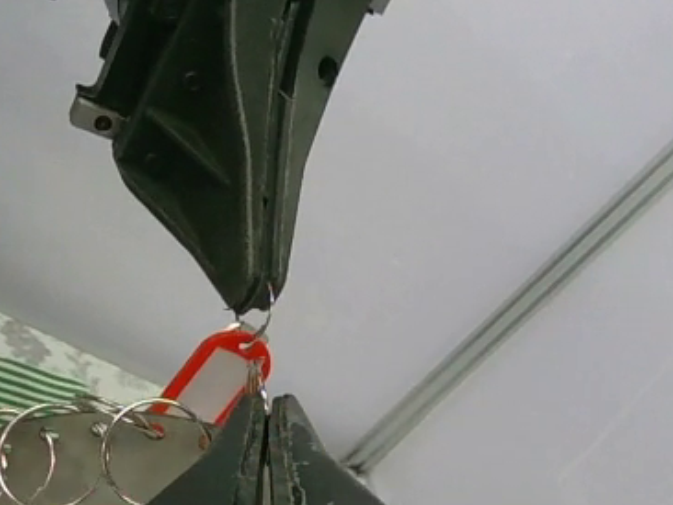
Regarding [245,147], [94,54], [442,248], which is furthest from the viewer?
[442,248]

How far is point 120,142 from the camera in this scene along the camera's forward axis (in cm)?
24.3

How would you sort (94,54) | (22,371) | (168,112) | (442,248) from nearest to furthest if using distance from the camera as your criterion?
(168,112)
(22,371)
(94,54)
(442,248)

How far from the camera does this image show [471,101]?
0.844 metres

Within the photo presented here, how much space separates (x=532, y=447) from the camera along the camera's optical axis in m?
0.892

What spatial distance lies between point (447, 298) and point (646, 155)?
0.986 ft

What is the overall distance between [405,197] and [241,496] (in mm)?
807

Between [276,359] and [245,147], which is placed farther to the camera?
[276,359]

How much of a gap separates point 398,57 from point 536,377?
44.0cm

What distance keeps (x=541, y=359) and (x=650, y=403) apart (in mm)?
162

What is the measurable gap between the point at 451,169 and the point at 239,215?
70.2cm

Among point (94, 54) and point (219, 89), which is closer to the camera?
point (219, 89)

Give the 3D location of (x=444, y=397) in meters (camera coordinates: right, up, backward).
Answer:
(0.153, -0.210, -1.038)

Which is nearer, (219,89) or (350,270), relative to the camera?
(219,89)

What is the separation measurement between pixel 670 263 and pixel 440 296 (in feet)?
0.901

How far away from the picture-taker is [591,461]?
0.824 m

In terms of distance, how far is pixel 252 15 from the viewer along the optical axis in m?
0.216

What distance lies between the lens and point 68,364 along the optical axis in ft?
2.469

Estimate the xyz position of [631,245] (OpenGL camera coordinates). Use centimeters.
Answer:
(36.8, 0.7, -93.9)

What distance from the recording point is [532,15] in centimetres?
81.2

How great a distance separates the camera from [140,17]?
0.237m

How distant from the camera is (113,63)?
24.1cm

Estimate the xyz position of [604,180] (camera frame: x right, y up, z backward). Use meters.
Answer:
(0.334, 0.088, -0.946)
